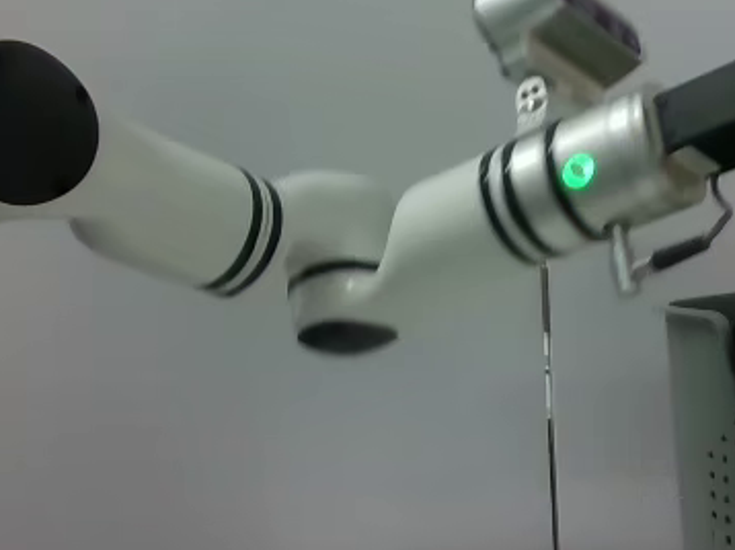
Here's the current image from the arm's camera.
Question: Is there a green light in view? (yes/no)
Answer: yes

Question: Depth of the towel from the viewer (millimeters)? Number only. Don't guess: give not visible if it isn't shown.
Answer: not visible

